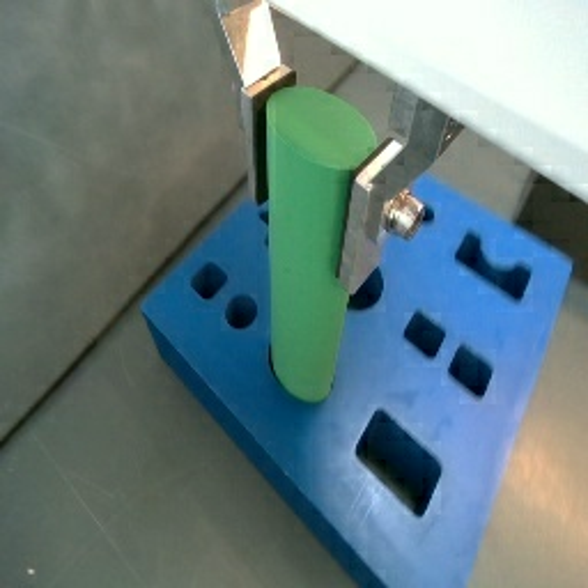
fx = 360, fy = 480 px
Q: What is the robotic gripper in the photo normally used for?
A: It is normally used for grasping, holding and moving objects.
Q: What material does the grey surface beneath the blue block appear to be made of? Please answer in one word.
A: Metal
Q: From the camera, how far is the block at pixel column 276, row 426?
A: About 212 millimeters from the camera.
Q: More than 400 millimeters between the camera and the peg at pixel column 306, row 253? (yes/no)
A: No.
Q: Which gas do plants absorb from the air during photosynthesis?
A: Carbon dioxide
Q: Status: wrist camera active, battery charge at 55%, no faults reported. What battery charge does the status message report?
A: 55%
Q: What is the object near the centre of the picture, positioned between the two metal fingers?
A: It is a green peg with an oval cross-section.
